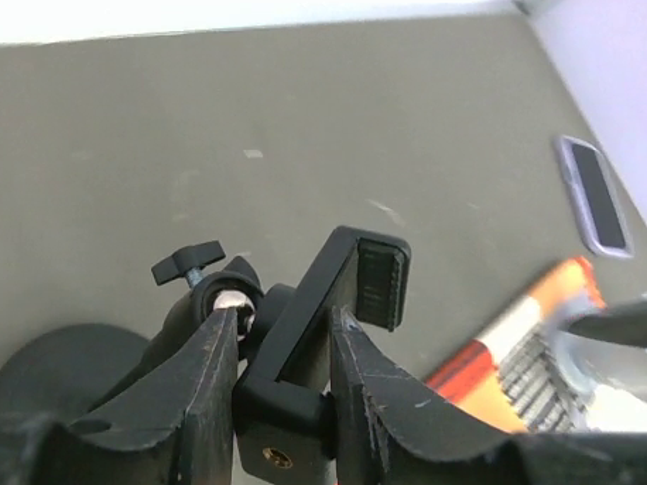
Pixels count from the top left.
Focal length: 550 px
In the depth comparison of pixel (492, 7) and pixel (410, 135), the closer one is pixel (410, 135).
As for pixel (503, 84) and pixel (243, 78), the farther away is pixel (503, 84).
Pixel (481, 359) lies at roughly 48.2 centimetres from the camera.
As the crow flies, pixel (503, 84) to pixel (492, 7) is 14.4 centimetres.
